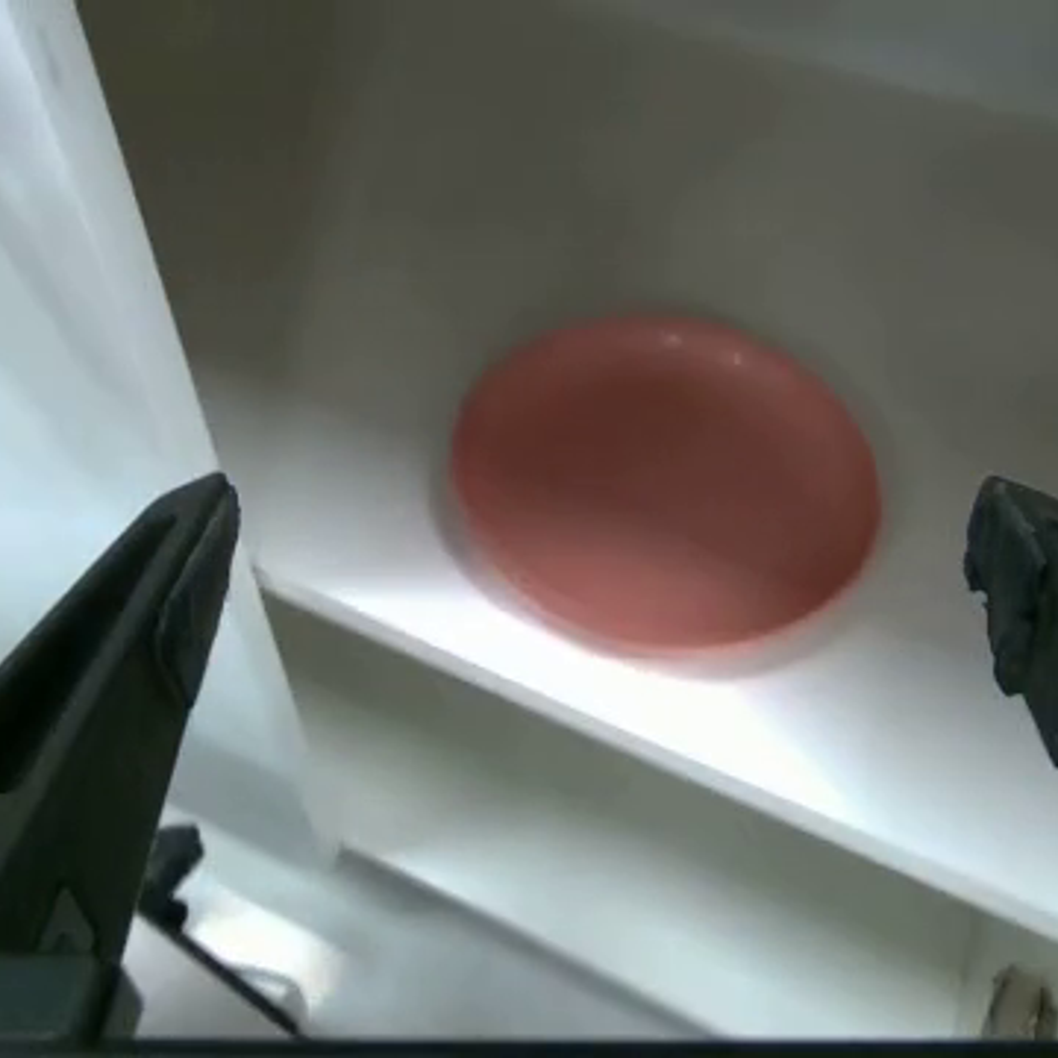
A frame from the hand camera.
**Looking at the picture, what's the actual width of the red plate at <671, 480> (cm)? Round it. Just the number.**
16

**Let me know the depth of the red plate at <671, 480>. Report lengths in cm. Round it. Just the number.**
36

